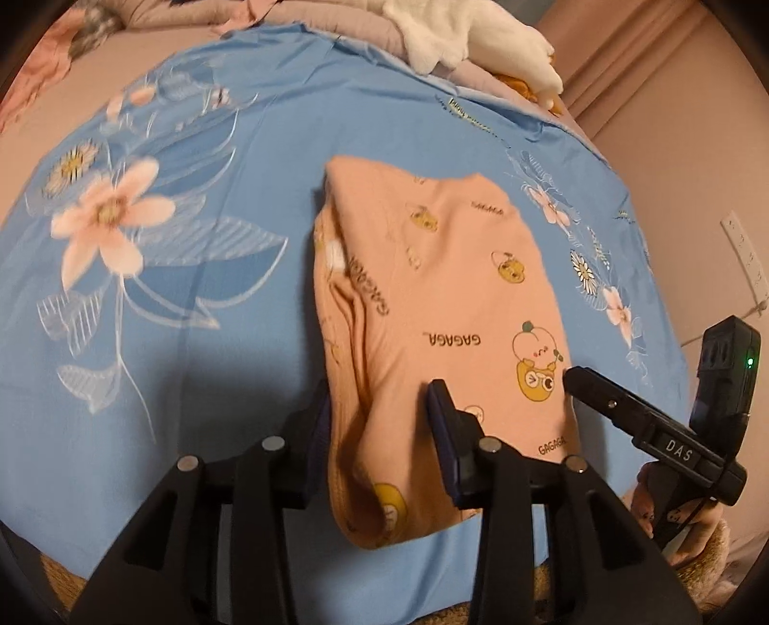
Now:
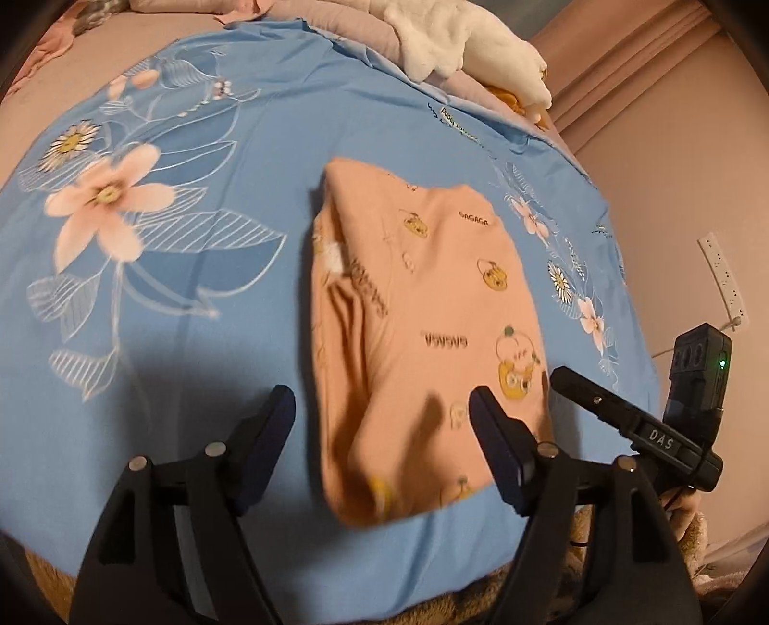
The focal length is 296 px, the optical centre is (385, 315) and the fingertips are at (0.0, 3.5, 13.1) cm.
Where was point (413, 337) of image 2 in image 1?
[418, 337]
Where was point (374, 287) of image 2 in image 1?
[373, 285]
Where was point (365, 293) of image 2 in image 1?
[364, 292]
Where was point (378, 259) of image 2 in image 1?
[379, 256]
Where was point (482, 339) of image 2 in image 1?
[497, 336]
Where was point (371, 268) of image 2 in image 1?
[370, 265]
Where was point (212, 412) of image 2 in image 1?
[214, 422]
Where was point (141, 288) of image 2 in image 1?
[142, 302]
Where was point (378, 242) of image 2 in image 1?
[379, 239]
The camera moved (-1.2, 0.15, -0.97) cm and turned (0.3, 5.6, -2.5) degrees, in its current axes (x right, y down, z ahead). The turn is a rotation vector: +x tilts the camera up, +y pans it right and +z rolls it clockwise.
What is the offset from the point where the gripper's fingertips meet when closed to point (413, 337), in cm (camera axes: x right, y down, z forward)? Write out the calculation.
Match in image 1: (418, 337)
Lens distortion: small
Without the rotation = (418, 337) rotated by (-0.3, -5.6, 2.5) degrees = (388, 339)
Disparity in x = 388 - 413 = -25 px
Pixels from centre = 388 - 385 = 3 px
Depth = (focal length × move right - pixels from centre × move ahead) / disparity = (296 × (-1.2) - 3 × (-0.97)) / (-25) = (-355.2 - (-2.91)) / (-25) = -352.29 / (-25) = 14.1 cm
Right of the camera = (x - centre x) × depth / focal length = (413 - 385) × 14.1 / 296 = 1.3 cm
Down from the camera = (y - centre y) × depth / focal length = (337 - 315) × 14.1 / 296 = 1.0 cm
Offset = (right, down, depth) - fingertips = (1.3, 1.0, 14.1) - (0.0, 3.5, 13.1) = (1.3, -2.5, 1.0) cm
If I closed now, would that point be between the fingertips? no
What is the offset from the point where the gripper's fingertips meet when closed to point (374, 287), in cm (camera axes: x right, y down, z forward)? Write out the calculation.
Match in image 1: (373, 285)
Lens distortion: small
Without the rotation = (373, 285) rotated by (-0.3, -5.6, 2.5) degrees = (345, 285)
Disparity in x = 345 - 374 = -29 px
Pixels from centre = 345 - 385 = -40 px
Depth = (focal length × move right - pixels from centre × move ahead) / disparity = (296 × (-1.2) - (-40) × (-0.97)) / (-29) = (-355.2 - 38.8) / (-29) = -394 / (-29) = 13.6 cm
Right of the camera = (x - centre x) × depth / focal length = (374 - 385) × 13.6 / 296 = -0.5 cm
Down from the camera = (y - centre y) × depth / focal length = (287 - 315) × 13.6 / 296 = -1.3 cm
Offset = (right, down, depth) - fingertips = (-0.5, -1.3, 13.6) - (0.0, 3.5, 13.1) = (-0.5, -4.8, 0.5) cm
If I closed now, would that point be between the fingertips? no
